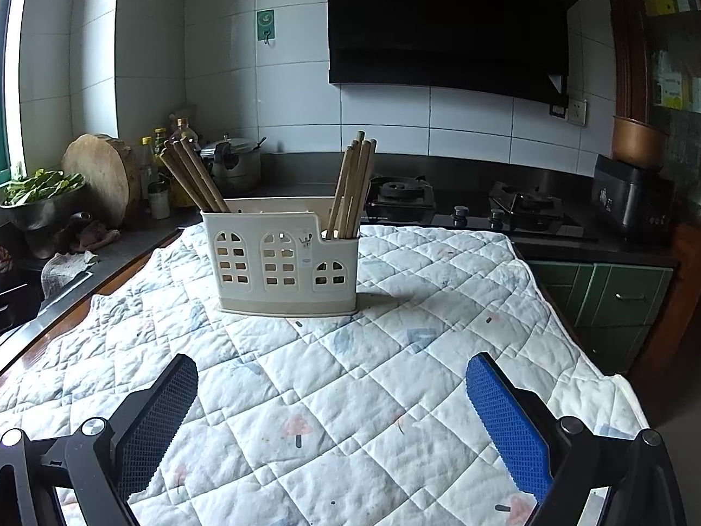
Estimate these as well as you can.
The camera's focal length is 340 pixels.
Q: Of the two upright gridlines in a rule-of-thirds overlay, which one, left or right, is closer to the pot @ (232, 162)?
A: Left
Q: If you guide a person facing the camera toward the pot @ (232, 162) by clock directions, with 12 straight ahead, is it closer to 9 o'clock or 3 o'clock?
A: 3 o'clock
